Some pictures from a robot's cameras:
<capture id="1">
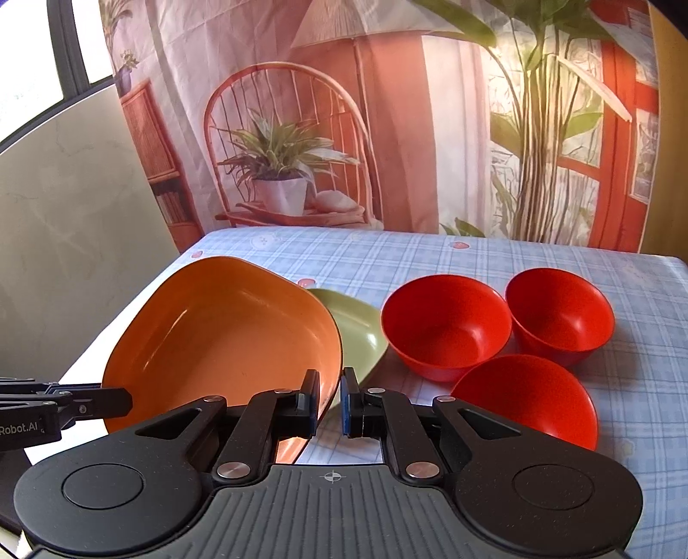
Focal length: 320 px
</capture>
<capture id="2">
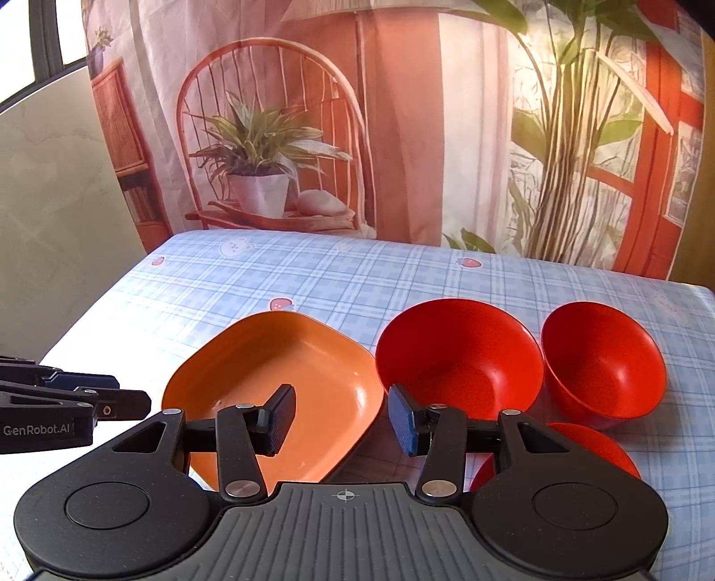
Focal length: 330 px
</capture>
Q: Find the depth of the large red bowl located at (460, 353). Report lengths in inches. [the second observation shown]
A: 10.7 inches
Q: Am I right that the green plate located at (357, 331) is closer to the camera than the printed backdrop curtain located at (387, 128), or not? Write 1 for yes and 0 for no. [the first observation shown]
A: 1
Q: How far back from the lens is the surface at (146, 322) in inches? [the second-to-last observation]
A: 7.3 inches
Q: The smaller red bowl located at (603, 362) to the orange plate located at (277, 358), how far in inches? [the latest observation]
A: 12.0 inches
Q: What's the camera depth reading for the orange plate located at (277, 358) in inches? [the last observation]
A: 11.6 inches
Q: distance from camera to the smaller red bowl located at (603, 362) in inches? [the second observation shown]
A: 9.4 inches
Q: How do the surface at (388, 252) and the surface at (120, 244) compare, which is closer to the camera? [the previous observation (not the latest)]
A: the surface at (388, 252)
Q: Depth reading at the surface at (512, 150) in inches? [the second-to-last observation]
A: 16.6 inches
